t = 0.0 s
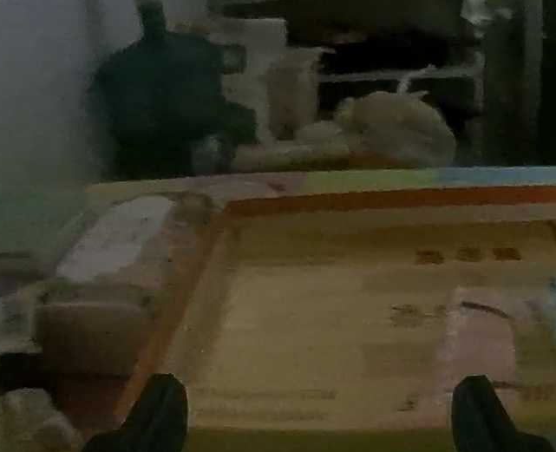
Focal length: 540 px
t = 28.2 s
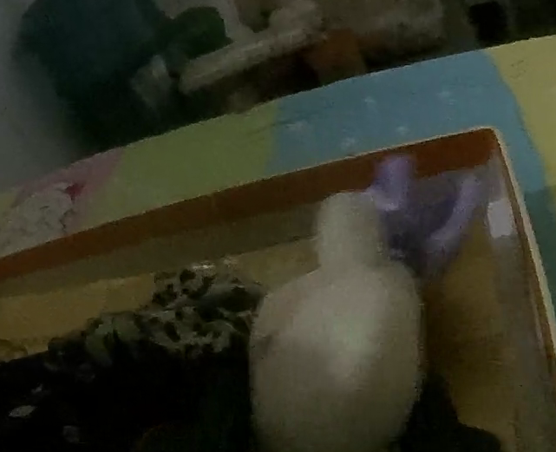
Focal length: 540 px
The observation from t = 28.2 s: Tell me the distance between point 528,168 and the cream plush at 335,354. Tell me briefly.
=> Approximately 14.2 centimetres.
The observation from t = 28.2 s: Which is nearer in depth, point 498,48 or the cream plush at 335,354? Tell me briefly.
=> The cream plush at 335,354.
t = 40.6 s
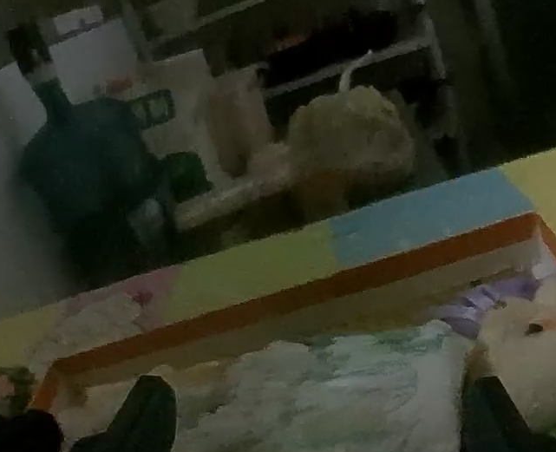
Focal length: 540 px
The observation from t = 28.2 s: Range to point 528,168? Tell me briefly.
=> It's about 20.1 centimetres away.
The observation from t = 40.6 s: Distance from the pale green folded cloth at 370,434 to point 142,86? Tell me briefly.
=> Approximately 126.4 centimetres.
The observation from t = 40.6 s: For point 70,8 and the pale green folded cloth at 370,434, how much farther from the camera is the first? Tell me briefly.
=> Point 70,8 is farther by 148.9 centimetres.
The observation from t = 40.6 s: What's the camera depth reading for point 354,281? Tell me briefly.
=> Around 27.2 centimetres.
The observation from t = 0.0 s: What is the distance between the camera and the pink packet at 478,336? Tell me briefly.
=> 25.4 centimetres from the camera.
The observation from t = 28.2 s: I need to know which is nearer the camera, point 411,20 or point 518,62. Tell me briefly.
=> Looks like point 518,62.
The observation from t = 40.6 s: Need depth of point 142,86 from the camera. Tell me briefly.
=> Estimated at 128.1 centimetres.
